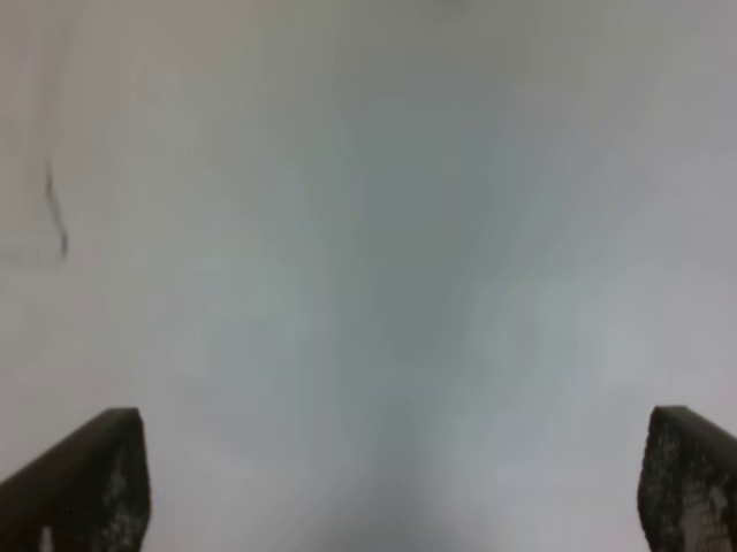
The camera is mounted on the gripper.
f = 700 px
Query: Give me the range from the camera to point (409, 423). Report lengths in metres. No need to be exact.
Result: about 0.25m
Query: How far off is point (668, 124) from point (86, 408)? Report lengths in metres. No need to be exact.
Result: about 0.22m
Query: Point (585, 307) closer than 0.1m to the lens? Yes or no?
Result: no
